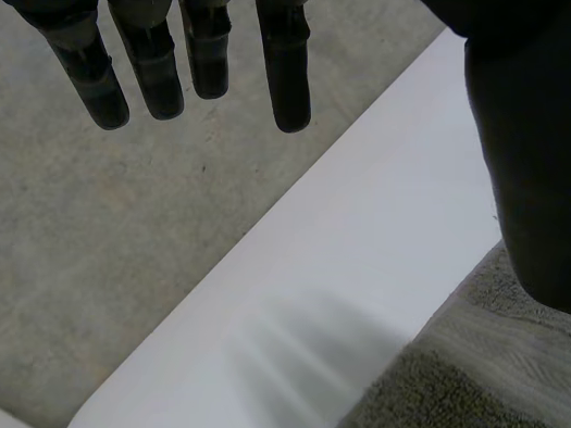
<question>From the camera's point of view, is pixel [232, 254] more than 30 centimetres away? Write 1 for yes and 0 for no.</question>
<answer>1</answer>
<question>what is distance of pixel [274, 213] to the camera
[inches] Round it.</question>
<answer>roughly 22 inches</answer>
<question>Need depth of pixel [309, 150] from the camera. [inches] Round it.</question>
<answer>roughly 24 inches</answer>
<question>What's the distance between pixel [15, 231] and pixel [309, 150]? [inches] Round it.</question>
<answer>roughly 15 inches</answer>
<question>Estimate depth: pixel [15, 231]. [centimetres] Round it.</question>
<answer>roughly 46 centimetres</answer>
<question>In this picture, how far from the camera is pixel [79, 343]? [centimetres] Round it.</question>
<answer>roughly 50 centimetres</answer>
